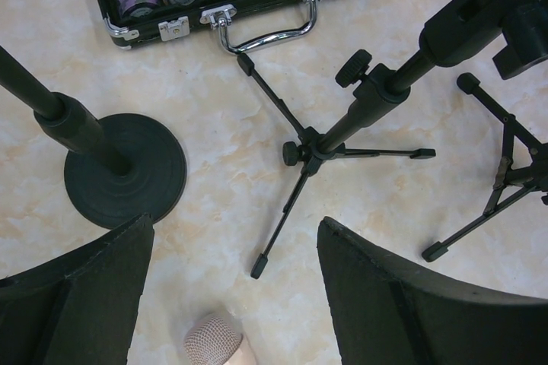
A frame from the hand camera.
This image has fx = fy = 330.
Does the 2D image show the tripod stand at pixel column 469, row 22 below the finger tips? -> No.
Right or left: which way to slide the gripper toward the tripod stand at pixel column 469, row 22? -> I'd say right.
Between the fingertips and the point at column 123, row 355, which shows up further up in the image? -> In the image, the fingertips appear further up.
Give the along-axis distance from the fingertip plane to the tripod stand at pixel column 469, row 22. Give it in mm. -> Still 34 millimetres.
